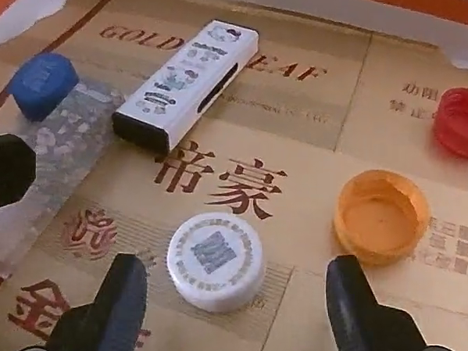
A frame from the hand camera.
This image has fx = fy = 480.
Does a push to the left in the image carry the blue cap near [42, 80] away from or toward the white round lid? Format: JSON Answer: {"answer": "away from"}
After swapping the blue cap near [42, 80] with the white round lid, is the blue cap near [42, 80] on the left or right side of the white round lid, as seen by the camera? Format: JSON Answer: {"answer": "right"}
